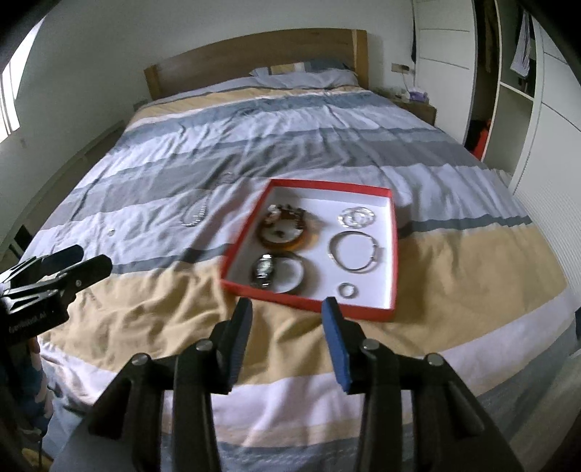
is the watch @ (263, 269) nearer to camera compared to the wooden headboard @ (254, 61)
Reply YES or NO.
YES.
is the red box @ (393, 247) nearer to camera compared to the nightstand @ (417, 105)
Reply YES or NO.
YES.
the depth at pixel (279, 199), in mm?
383 millimetres.
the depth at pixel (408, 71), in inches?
50.8 inches.
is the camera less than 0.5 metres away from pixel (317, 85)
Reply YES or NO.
NO.
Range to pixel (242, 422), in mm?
166 millimetres.
